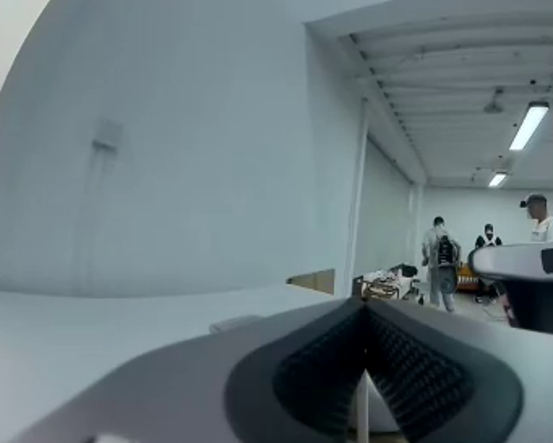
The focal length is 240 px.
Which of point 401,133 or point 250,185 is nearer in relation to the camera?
point 250,185

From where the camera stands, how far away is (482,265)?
14.9cm

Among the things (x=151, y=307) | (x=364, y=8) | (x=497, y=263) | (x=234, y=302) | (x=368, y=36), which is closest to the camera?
(x=497, y=263)

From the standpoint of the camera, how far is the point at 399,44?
1.545 meters

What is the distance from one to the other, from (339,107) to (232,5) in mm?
1201

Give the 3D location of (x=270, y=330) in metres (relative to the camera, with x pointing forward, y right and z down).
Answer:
(0.090, -0.004, 0.039)

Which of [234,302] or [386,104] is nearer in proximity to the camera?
[234,302]

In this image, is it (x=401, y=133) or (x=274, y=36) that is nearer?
(x=274, y=36)

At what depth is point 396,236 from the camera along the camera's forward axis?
4155 millimetres

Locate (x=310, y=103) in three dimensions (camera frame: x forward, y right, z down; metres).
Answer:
(1.556, 0.199, -0.808)

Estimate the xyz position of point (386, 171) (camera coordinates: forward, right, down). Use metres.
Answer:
(3.551, 1.721, -0.781)

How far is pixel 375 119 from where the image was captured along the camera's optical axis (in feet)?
8.498

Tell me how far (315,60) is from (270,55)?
49.4cm

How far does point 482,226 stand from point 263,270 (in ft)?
15.180

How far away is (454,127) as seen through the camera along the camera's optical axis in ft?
8.393

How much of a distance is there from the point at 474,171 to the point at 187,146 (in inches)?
196.34

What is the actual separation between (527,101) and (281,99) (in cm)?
261.0

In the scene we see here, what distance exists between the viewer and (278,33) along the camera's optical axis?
122.1 cm

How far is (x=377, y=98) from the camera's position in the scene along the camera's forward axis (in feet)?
7.311

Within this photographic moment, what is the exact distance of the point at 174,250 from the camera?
1002mm

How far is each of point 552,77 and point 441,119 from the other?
1485 millimetres

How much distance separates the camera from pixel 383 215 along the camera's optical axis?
353.0 centimetres

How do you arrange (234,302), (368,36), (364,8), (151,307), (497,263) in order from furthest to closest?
1. (368,36)
2. (364,8)
3. (234,302)
4. (151,307)
5. (497,263)
